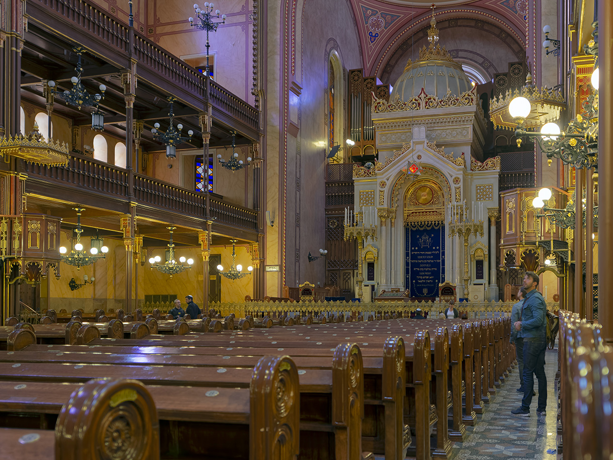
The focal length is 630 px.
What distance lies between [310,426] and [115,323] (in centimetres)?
423

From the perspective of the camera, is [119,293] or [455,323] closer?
[455,323]

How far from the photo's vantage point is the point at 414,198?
2696cm

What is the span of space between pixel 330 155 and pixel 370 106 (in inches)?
142

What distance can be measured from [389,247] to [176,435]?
23.7 m

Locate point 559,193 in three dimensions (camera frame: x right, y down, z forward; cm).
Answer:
(709, -103, 1715)

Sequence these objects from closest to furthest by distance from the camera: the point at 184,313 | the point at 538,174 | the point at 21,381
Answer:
the point at 21,381, the point at 184,313, the point at 538,174

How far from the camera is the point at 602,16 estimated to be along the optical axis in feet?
14.3

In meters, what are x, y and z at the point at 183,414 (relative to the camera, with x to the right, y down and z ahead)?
(-0.52, 0.79, 2.76)

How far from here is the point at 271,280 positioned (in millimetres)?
23994

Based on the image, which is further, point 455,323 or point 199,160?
point 199,160

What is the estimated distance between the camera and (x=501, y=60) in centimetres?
3248

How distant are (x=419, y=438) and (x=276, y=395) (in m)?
2.62

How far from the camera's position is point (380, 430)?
4633 millimetres

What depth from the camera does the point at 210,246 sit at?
947 inches

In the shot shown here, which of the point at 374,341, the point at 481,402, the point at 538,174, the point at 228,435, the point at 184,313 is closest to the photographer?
the point at 228,435

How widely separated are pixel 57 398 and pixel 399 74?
1319 inches

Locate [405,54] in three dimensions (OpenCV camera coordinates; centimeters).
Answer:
(542, -956, 3394)

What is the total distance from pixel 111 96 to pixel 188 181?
6.31 m

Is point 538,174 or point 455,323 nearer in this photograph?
point 455,323

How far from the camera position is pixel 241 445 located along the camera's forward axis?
301 centimetres

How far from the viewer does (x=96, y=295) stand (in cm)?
2437

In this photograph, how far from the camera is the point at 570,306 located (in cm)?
1756
